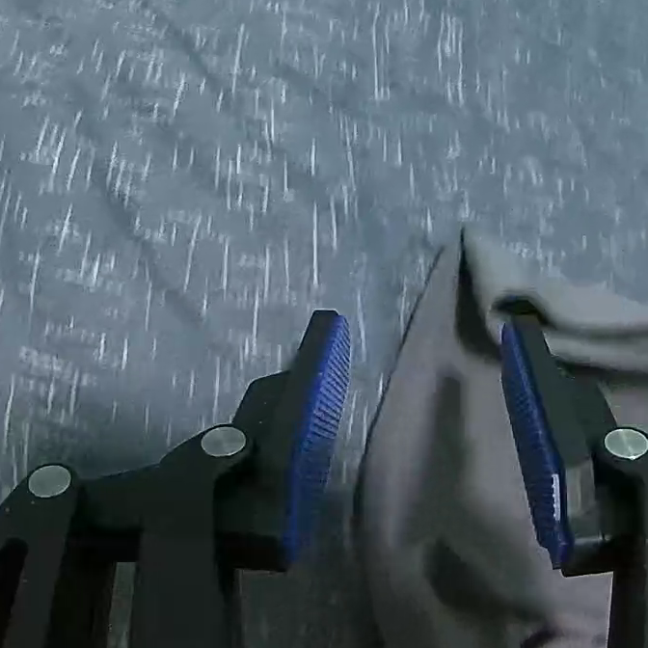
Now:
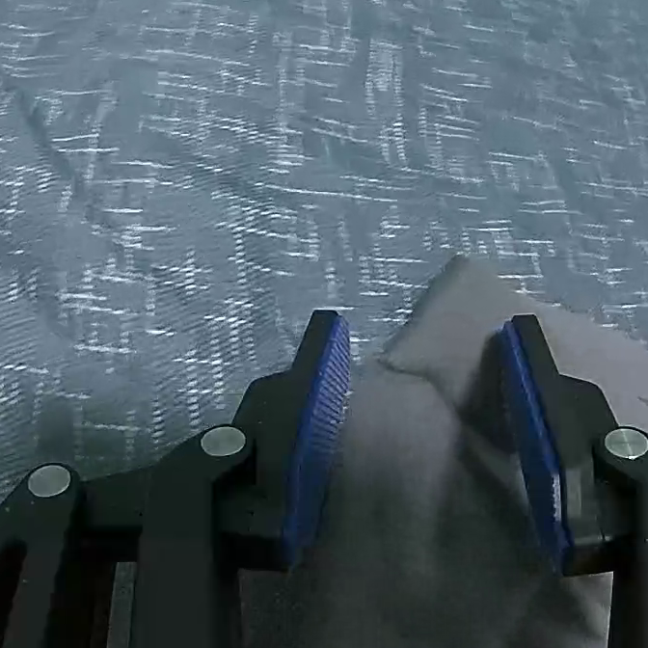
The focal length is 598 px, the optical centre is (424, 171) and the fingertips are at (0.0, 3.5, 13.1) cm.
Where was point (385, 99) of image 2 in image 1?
[450, 62]
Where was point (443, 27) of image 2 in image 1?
[494, 12]
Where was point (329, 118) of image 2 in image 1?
[409, 72]
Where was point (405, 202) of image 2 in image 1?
[466, 140]
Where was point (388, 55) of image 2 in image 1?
[453, 27]
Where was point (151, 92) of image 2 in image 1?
[276, 38]
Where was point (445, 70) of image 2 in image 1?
[496, 46]
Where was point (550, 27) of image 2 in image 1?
[578, 22]
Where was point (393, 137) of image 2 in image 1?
[456, 90]
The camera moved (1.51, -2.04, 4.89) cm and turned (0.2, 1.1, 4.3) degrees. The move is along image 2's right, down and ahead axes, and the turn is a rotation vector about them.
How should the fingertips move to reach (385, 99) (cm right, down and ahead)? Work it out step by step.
Match in image 1: (450, 62)
Lens distortion: small
Corrected for the turn = (450, 62) rotated by (-0.2, -1.1, -4.3) degrees = (430, 63)
Disparity in x = 430 - 385 = 45 px
Pixels from centre = 430 - 424 = 6 px
Depth = (focal length × move right - pixels from centre × move ahead) / disparity = (598 × 1.51 - 6 × 4.89) / 45 = (902.98 - 29.34) / 45 = 873.64 / 45 = 19.4 cm
Right of the camera = (x - centre x) × depth / focal length = (385 - 424) × 19.4 / 598 = -1.3 cm
Down from the camera = (y - centre y) × depth / focal length = (99 - 171) × 19.4 / 598 = -2.3 cm
From the fingertips = (right, down, depth) - fingertips = (-1.3, -2.3, 19.4) - (0.0, 3.5, 13.1) = (-1.3, -5.8, 6.3) cm
Between the fingers? no
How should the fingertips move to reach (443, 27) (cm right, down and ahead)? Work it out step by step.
Match in image 1: (494, 12)
Lens distortion: too large to triangulate
Depth by eye ≈ 22.1 cm
Right of the camera = (x - centre x) × depth / focal length = (443 - 424) × 22.1 / 598 = 0.7 cm
Down from the camera = (y - centre y) × depth / focal length = (27 - 171) × 22.1 / 598 = -5.3 cm
From the fingertips = (right, down, depth) - fingertips = (0.7, -5.3, 22.1) - (0.0, 3.5, 13.1) = (0.7, -8.8, 9.0) cm
Between the fingers? no
